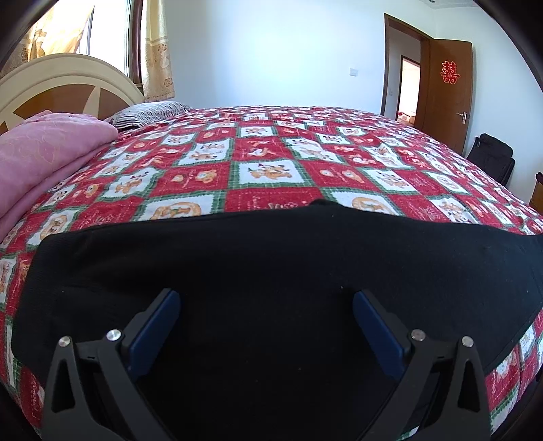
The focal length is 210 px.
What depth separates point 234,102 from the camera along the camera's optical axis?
1.919 meters

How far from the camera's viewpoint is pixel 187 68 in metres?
1.597

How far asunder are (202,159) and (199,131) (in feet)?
0.841

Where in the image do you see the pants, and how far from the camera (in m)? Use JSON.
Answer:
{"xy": [272, 271], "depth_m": 0.112}

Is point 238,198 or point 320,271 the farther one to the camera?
point 238,198

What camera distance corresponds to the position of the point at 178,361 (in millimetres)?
83

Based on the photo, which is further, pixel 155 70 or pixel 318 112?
pixel 155 70

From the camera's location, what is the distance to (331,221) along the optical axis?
138 mm

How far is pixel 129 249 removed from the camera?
0.391 feet

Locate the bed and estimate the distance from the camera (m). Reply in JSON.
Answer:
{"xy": [265, 170], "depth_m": 0.260}

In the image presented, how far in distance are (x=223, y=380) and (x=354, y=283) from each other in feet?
0.280

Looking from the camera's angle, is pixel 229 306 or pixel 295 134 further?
pixel 295 134

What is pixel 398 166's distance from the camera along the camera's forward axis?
13.24 inches

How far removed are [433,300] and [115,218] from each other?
28.3 cm

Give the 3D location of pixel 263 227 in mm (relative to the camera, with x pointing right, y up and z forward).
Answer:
(-1, 3, 132)

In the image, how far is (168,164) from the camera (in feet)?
0.969

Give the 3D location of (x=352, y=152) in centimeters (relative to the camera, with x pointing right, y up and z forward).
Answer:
(18.0, 16.3, 38.2)

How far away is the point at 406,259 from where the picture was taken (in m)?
0.116

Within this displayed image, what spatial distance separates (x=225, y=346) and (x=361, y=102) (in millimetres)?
2692
